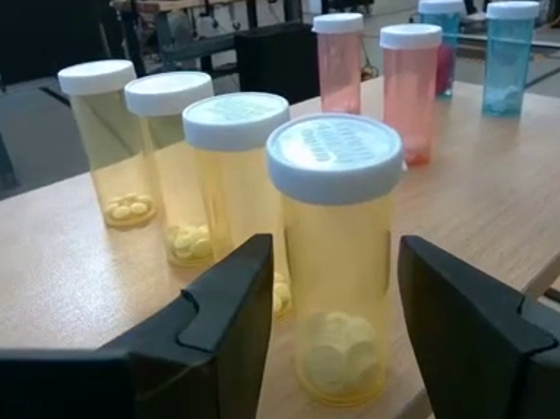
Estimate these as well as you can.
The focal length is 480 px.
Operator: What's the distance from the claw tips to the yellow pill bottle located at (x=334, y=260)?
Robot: Right now, the yellow pill bottle located at (x=334, y=260) is 2.0 centimetres from the gripper tips.
